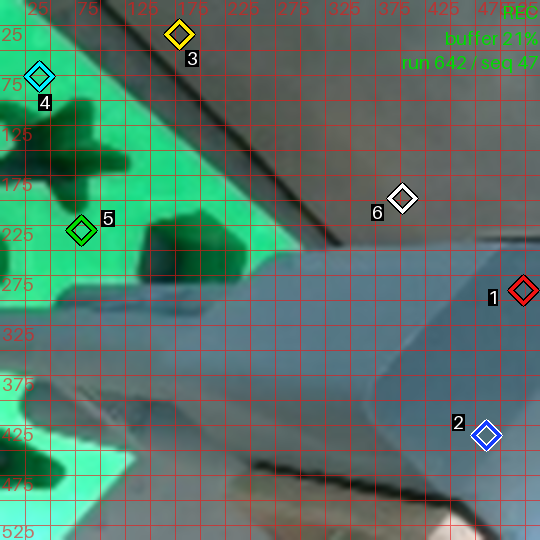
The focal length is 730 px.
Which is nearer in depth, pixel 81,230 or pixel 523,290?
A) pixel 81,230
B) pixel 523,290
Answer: B
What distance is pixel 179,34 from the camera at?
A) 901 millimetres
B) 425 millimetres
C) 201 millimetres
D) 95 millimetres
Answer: B
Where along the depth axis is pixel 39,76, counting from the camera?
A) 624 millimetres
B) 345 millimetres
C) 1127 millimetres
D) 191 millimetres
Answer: B
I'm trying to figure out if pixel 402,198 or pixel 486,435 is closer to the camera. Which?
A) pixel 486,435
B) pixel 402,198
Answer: A
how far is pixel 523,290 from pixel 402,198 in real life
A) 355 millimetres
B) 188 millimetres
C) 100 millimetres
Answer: A
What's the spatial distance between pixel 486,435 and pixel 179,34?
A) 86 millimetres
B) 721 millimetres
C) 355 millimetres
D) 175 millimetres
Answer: C
